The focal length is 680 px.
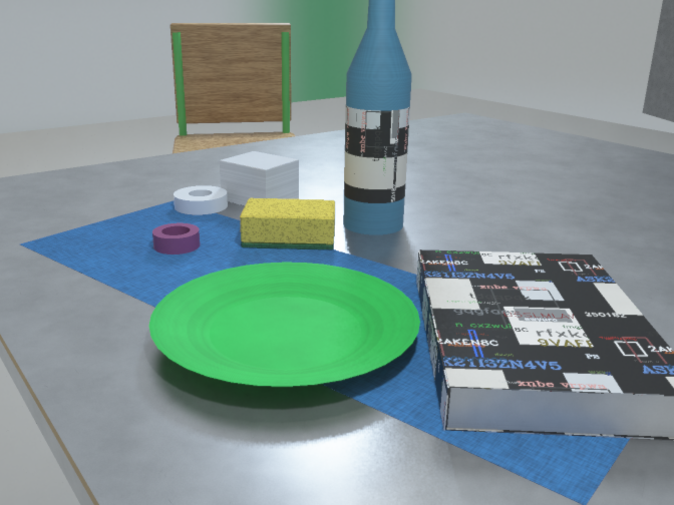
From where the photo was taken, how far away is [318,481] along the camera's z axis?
41.8cm

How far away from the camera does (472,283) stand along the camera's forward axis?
24.16 inches

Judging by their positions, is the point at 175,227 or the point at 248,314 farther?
the point at 175,227

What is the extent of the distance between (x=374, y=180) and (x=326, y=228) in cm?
8.8

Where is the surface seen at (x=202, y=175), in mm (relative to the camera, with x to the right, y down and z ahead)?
(-212, -121, 1067)

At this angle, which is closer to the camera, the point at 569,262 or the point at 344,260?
the point at 569,262

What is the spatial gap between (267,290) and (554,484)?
1.072 feet

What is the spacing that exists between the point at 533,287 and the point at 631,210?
0.406 meters

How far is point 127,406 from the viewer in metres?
0.487

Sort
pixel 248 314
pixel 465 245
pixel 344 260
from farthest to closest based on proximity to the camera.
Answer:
pixel 465 245 > pixel 344 260 > pixel 248 314

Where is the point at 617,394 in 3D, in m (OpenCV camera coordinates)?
(0.185, 0.094, 0.456)

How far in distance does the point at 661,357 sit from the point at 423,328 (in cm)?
19.1

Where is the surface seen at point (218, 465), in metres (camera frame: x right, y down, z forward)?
(-0.075, 0.135, 0.430)

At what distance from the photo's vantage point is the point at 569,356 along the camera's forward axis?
496mm

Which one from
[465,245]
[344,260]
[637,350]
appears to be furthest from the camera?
[465,245]

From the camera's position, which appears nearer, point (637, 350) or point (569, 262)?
point (637, 350)

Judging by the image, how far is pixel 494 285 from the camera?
0.610 m

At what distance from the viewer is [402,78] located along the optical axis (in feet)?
2.526

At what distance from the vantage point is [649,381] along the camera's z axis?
0.467 metres

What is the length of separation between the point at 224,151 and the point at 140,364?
2.405 feet

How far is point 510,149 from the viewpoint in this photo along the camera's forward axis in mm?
1267

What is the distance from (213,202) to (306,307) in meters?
0.312

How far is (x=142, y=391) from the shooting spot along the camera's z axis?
1.656 feet
